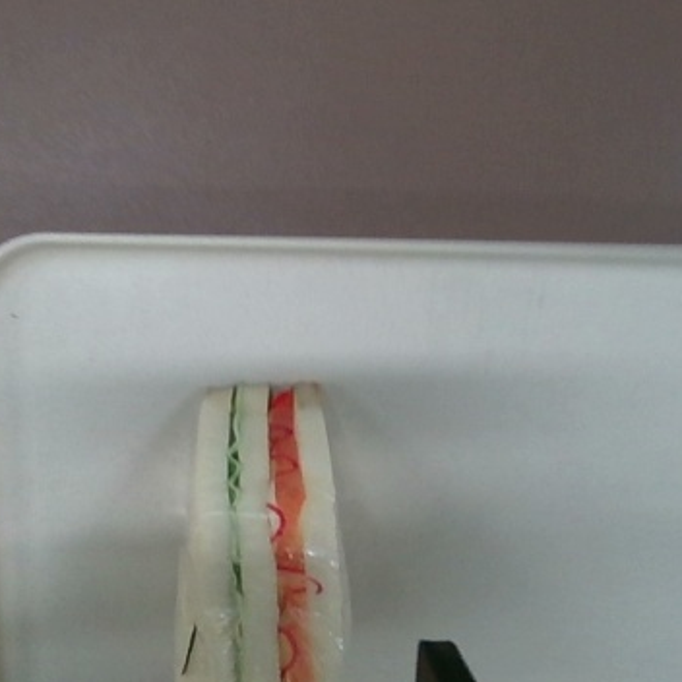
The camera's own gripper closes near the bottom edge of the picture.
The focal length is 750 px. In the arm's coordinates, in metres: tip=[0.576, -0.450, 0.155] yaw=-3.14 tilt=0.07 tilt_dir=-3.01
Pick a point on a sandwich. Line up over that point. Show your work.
Sandwich: at (264, 591)
Where the gripper would land: (201, 529)
Gap right in the picture: about 0.019 m
Gap up in the picture: about -0.017 m
Picture right, in the arm's axes = (cos(yaw), sin(yaw)) = (cos(-3.14), sin(-3.14)) = (-1.000, -0.002)
Picture up, in the arm's axes = (-sin(yaw), cos(yaw)) = (0.002, -1.000)
Move = gap right * picture right + gap up * picture up = 0.019 * (-1.000, -0.002) + (-0.017) * (0.002, -1.000) = (-0.019, 0.017) m
New position = tip + move = (0.576, -0.450) + (-0.019, 0.017) = (0.557, -0.433) m
Length of the move = sqrt((-0.019)^2 + 0.017^2) = 0.025 m
Lined up before the move (within 0.02 m)? 0.025 >= 0.02, so no
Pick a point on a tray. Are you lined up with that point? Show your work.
Tray: at (562, 436)
Where the gripper would land: (201, 529)
Gap right in the picture: about 0.155 m
Gap up in the picture: about 0.014 m
Picture right, in the arm's axes = (cos(yaw), sin(yaw)) = (cos(-3.14), sin(-3.14)) = (-1.000, -0.002)
Picture up, in the arm's axes = (-sin(yaw), cos(yaw)) = (0.002, -1.000)
Move = gap right * picture right + gap up * picture up = 0.155 * (-1.000, -0.002) + 0.014 * (0.002, -1.000) = (-0.155, -0.014) m
New position = tip + move = (0.576, -0.450) + (-0.155, -0.014) = (0.421, -0.464) m
Length of the move = sqrt((-0.155)^2 + (-0.014)^2) = 0.156 m
Lined up (within 0.02 m)? 0.156 >= 0.02, so no
